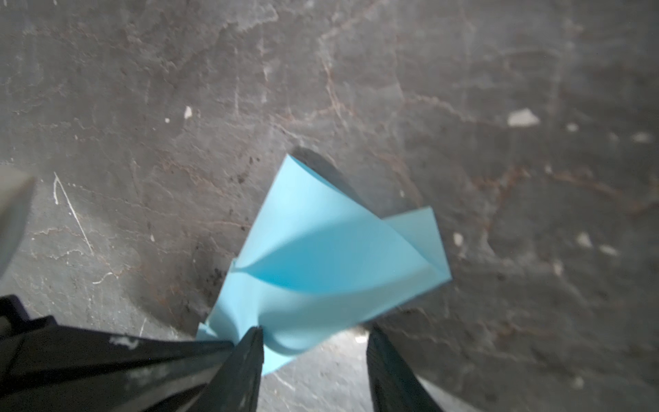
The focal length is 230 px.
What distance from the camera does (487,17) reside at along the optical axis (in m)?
0.068

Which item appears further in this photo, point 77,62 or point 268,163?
point 77,62

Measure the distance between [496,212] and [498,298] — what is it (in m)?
0.027

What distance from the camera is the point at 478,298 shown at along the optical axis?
79 millimetres

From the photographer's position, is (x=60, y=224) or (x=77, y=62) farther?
(x=60, y=224)

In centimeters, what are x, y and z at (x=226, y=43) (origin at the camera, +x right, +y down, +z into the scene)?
(-4.0, -6.9, 10.4)

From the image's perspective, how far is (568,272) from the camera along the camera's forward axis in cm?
6.9

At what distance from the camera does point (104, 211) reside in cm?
16.1

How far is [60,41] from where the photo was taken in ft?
0.502

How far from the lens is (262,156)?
10.5 cm

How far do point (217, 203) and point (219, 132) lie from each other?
0.033 metres

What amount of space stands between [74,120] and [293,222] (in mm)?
180

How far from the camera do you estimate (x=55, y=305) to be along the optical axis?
218 millimetres

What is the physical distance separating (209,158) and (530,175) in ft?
0.422

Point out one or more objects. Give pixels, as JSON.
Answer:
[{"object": "sheet", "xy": [321, 256]}]

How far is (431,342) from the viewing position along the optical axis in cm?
8.8

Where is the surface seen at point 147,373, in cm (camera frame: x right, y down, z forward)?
(-6.9, 6.4, 9.5)
